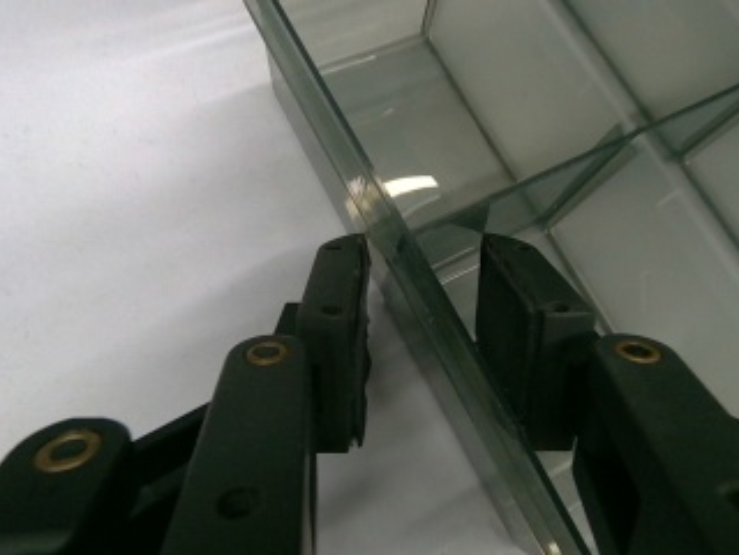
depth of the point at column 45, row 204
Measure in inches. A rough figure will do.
Somewhere near 5 inches.

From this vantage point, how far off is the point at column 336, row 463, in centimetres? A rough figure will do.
It's 11 centimetres away.

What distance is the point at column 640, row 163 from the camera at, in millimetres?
Close to 93 millimetres.

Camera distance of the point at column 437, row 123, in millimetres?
It's about 135 millimetres away.

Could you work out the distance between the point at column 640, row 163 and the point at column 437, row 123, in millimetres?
Best guess: 57 millimetres.

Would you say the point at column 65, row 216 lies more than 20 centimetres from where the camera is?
No

